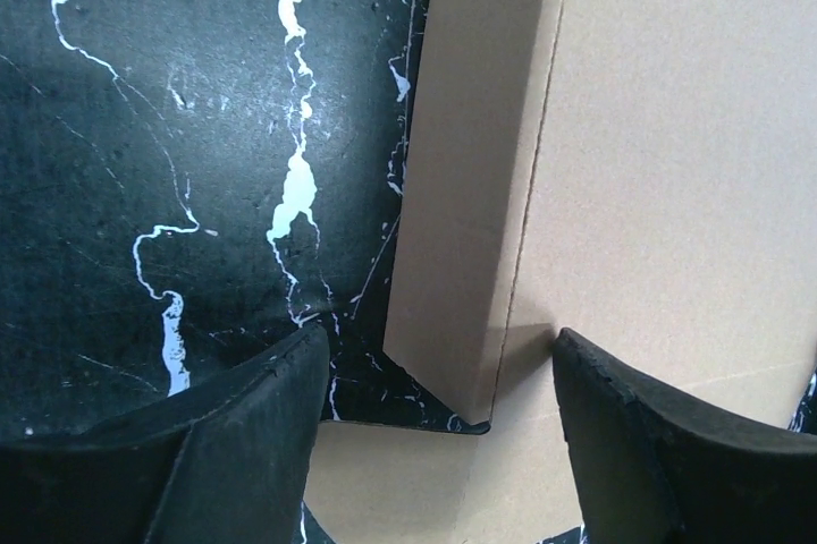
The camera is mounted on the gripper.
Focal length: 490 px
Prompt: hmm, the cardboard at (x=639, y=195)... left of my hand or right?
A: left
B: right
Response: B

Prompt: How far away along the pointing direction is the cardboard at (x=639, y=195) from the gripper fingertips?
A: 3.7 cm
B: 2.2 cm
C: 6.3 cm
Response: A

